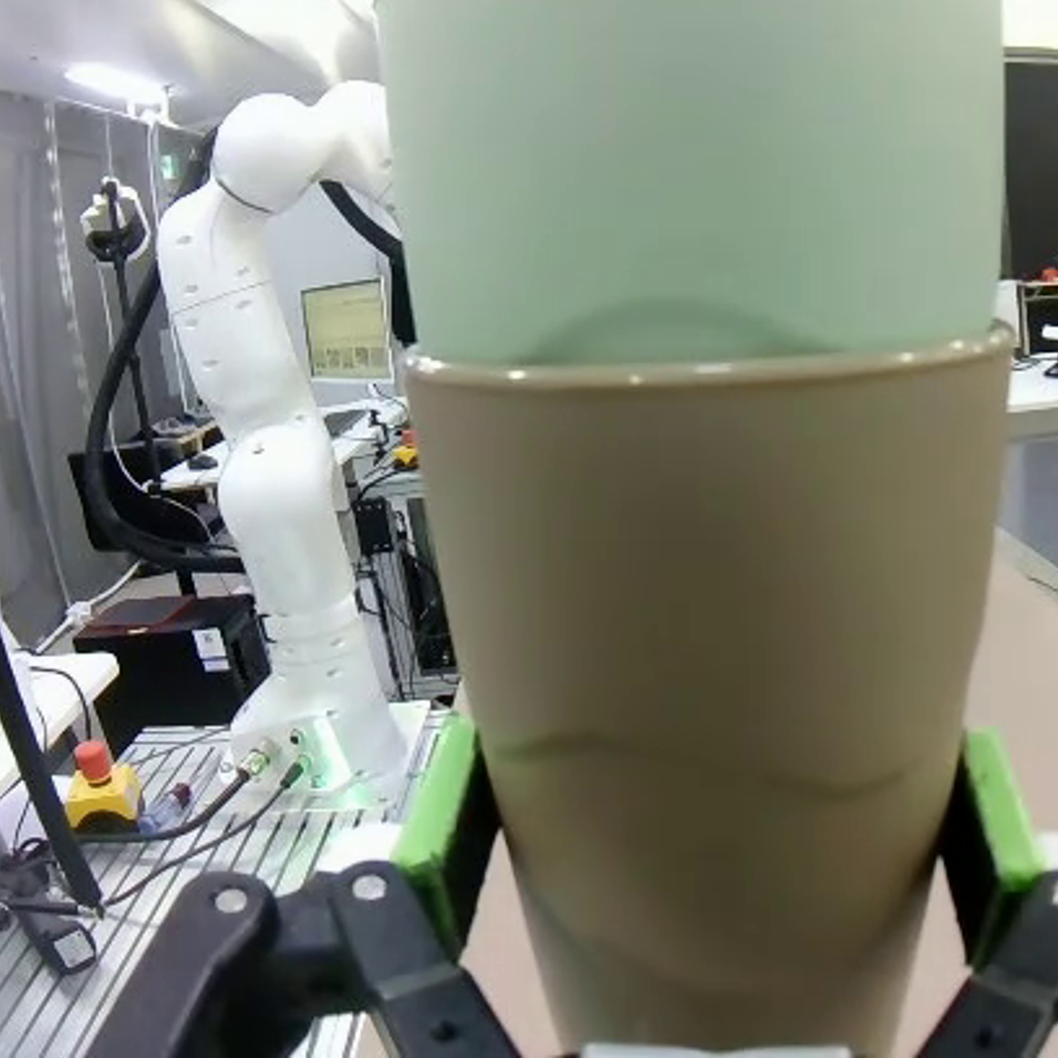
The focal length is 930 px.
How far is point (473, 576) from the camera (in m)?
0.107
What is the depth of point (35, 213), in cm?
353.8
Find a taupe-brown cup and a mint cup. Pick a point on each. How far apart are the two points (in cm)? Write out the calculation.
Taupe-brown cup: pixel (714, 571), depth ≈ 9.5 cm
Mint cup: pixel (696, 110), depth ≈ 7.7 cm
Difference across the image ≈ 4.2 cm
Depth difference = 9.5 - 7.7 = 1.8 cm
Total distance = sqrt(difference across the image^2 + depth difference^2) = sqrt(4.2^2 + 1.8^2) = 4.6 cm
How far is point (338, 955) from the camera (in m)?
0.096
